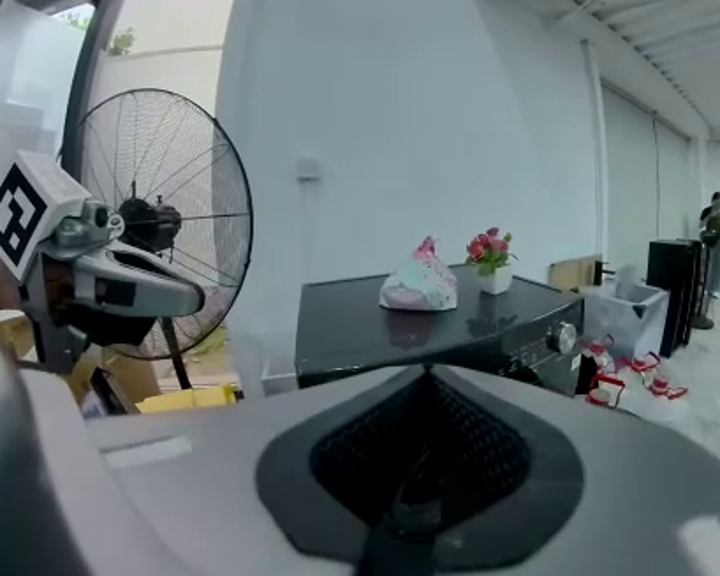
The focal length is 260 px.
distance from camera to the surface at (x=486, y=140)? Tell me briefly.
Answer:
Roughly 1062 mm.
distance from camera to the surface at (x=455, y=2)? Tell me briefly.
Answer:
Roughly 830 mm.
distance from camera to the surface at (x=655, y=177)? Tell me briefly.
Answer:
Roughly 1589 mm.
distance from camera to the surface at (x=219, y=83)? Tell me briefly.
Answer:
Roughly 847 mm.
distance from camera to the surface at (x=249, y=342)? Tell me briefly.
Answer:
Roughly 1120 mm.
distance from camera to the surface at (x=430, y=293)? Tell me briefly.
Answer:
Roughly 493 mm.
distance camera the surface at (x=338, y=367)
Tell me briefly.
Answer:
Roughly 382 mm from the viewpoint.
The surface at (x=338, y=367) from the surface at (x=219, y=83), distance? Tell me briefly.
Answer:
~1137 mm
